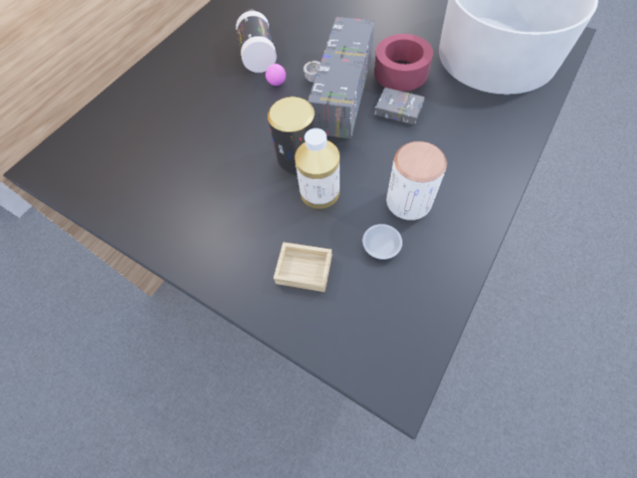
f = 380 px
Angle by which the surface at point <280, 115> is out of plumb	90 degrees
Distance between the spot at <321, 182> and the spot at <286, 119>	0.115 m
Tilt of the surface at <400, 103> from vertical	90 degrees
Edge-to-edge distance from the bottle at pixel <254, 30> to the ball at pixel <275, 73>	0.023 m
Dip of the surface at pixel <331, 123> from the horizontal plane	90 degrees
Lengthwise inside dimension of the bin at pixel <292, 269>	0.066 m
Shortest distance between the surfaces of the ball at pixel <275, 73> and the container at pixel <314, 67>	0.040 m
